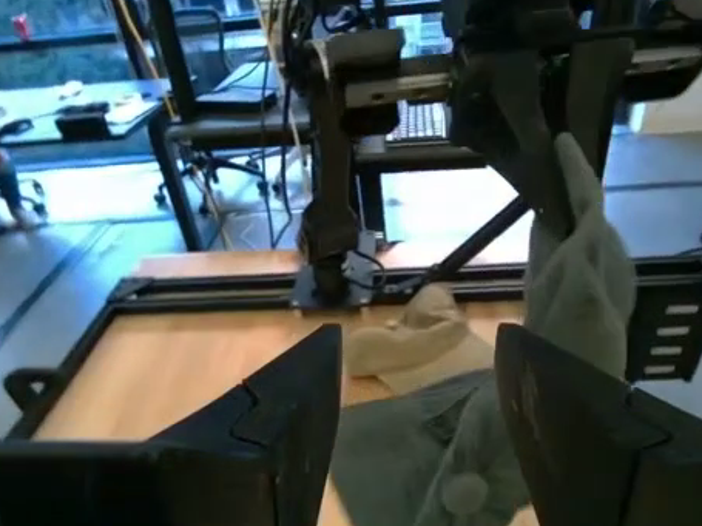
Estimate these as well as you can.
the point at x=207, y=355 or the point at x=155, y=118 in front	the point at x=207, y=355
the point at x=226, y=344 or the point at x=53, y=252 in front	the point at x=226, y=344
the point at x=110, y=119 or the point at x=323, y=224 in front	the point at x=323, y=224
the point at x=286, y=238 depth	2.71 metres
